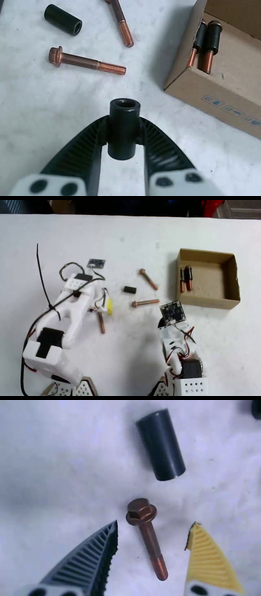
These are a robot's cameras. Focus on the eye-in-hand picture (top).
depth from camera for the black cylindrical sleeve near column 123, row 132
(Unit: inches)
Approx. 4.7 in
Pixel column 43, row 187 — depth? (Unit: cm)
Approx. 7.1 cm
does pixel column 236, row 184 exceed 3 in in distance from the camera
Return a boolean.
True
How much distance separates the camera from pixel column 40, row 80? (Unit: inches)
Approx. 6.6 in
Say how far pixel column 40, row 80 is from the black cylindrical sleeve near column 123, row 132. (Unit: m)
Approx. 0.101 m
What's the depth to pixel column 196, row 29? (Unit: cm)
Approx. 17.3 cm
